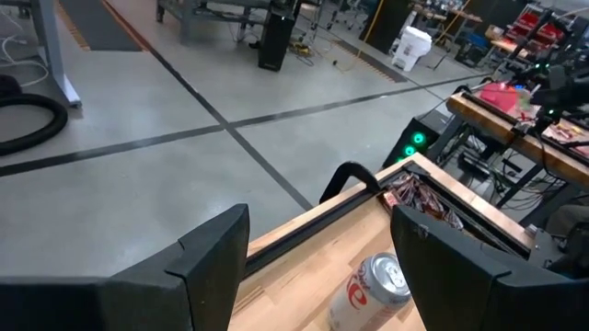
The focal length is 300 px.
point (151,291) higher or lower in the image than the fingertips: lower
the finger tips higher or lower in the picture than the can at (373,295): higher
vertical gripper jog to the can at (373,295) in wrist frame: down: 7.3 inches
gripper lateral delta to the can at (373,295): right: 2.9 inches
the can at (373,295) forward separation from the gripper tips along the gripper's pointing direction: 6.4 inches
